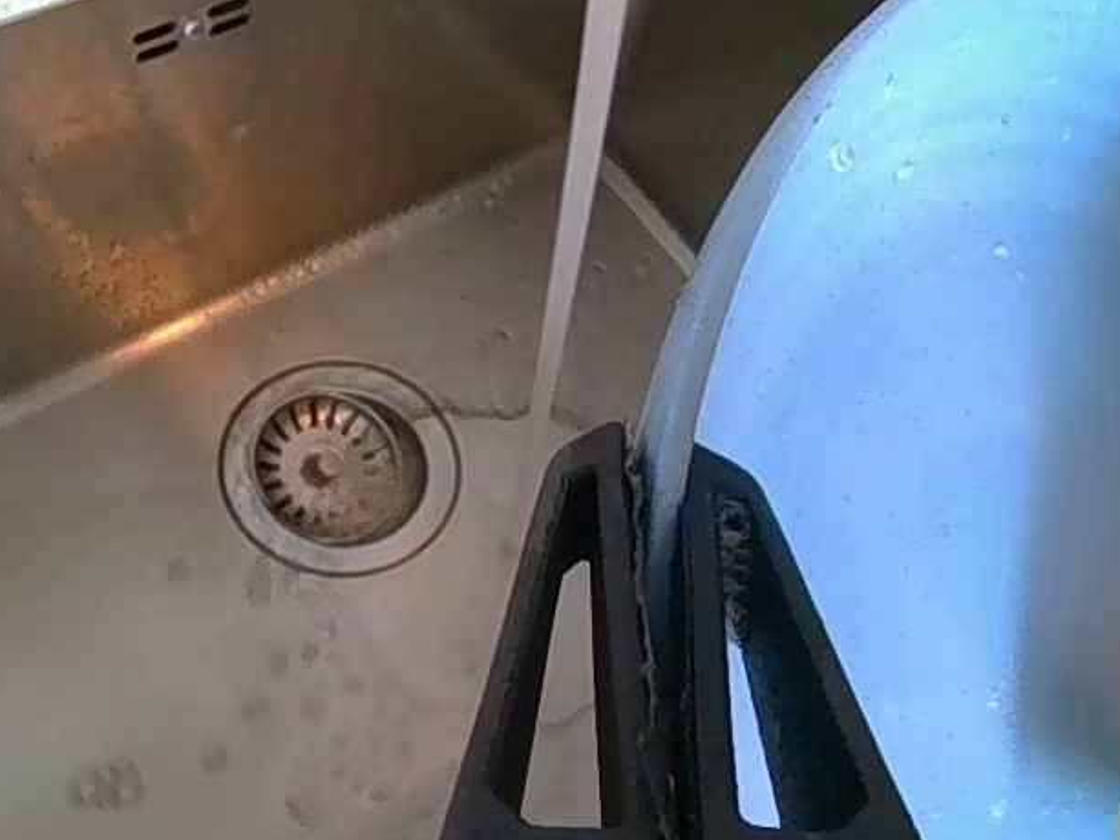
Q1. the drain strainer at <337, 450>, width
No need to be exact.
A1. ~12 centimeters

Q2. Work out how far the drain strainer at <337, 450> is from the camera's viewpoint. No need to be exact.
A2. ~61 centimeters

